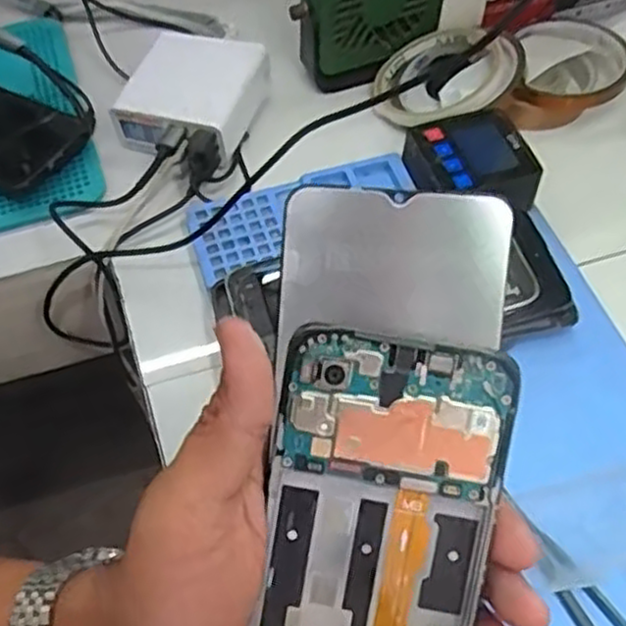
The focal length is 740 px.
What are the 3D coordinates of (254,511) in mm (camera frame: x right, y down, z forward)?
(-19, 64, 230)

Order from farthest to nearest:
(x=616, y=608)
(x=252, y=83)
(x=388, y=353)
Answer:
(x=252, y=83), (x=616, y=608), (x=388, y=353)

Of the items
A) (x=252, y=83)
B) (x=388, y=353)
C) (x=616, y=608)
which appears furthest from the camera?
(x=252, y=83)

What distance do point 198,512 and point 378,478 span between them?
60mm

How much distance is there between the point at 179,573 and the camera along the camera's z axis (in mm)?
207

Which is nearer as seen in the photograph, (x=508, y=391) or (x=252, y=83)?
(x=508, y=391)

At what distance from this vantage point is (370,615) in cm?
23.9

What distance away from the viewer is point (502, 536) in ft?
0.765

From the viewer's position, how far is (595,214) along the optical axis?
0.502 m

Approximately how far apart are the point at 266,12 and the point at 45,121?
0.251 metres

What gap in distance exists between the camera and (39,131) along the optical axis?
58.5 centimetres

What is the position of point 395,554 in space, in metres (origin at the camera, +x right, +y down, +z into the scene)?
(0.026, 0.079, 0.238)

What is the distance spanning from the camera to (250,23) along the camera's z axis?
0.716 m

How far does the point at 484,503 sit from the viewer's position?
0.234 metres

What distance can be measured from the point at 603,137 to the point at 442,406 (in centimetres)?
38.4

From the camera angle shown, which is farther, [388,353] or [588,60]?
[588,60]

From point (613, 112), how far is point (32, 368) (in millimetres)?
467

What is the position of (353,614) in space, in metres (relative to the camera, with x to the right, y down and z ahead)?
(0.013, 0.100, 0.239)

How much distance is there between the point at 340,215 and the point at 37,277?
310 mm

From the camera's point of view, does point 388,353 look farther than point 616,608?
No

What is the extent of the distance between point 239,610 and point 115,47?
1.776 feet

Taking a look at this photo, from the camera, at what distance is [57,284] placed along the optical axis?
475 millimetres

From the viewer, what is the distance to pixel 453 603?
9.42 inches
